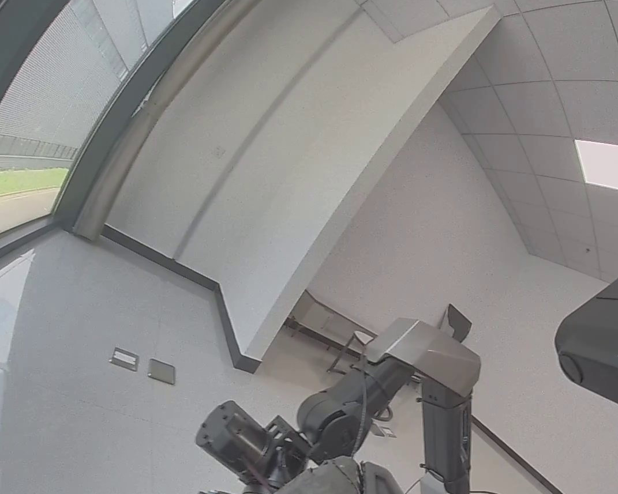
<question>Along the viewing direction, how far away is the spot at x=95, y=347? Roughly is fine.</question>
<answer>around 3ft</answer>
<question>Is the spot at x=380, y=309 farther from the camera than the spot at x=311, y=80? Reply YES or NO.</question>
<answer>YES</answer>
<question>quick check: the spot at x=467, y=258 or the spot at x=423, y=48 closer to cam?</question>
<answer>the spot at x=423, y=48</answer>
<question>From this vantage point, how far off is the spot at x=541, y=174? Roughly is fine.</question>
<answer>around 9ft</answer>
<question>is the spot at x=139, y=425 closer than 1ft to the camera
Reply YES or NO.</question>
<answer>NO</answer>
